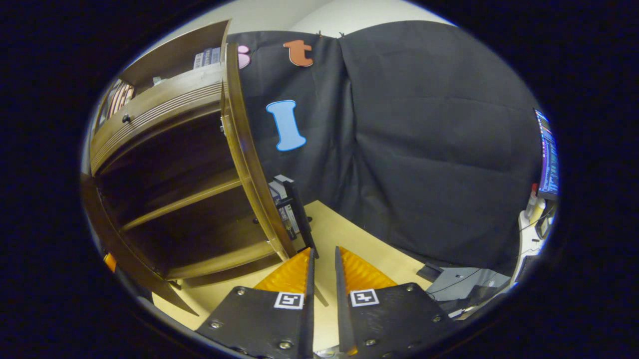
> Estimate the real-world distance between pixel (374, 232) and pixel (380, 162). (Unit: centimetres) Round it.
I'd say 59 cm.
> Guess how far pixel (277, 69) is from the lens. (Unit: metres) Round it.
That's 0.67 m.
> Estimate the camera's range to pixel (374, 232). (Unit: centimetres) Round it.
It's about 108 cm away.
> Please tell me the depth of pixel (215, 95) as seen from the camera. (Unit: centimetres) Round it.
24 cm.
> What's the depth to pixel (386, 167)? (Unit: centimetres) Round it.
83 cm from the camera.
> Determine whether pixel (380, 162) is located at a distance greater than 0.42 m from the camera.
yes
